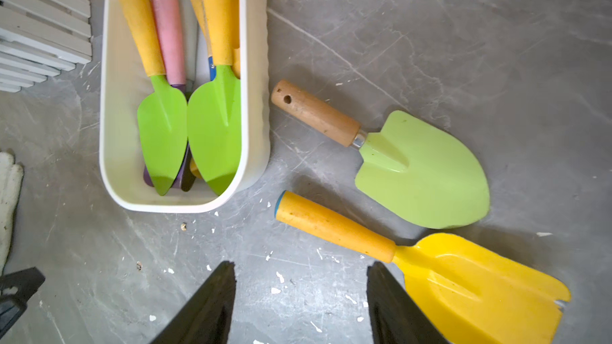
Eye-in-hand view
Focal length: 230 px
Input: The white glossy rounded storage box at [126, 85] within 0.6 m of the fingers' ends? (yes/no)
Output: Yes
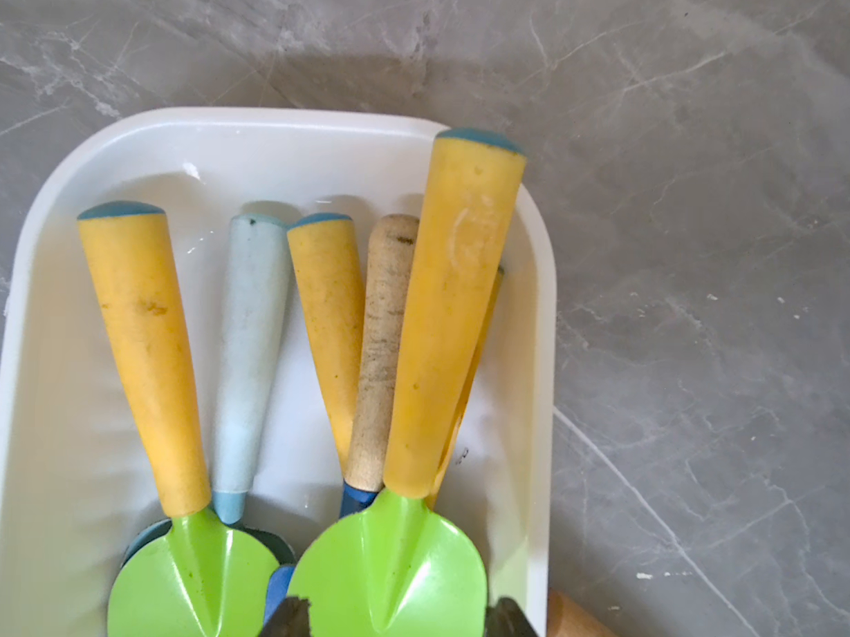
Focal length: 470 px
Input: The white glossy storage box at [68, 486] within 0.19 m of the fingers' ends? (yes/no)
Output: Yes
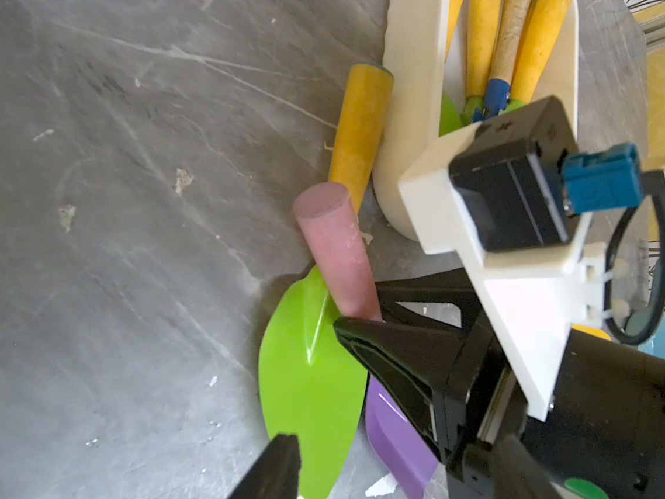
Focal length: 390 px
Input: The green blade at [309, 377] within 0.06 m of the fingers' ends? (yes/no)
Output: No
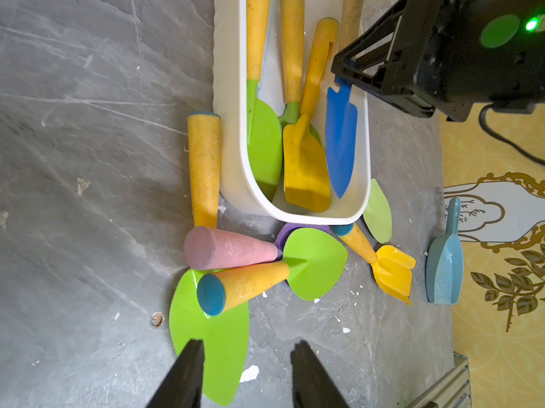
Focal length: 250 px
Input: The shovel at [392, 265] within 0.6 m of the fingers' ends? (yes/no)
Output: Yes
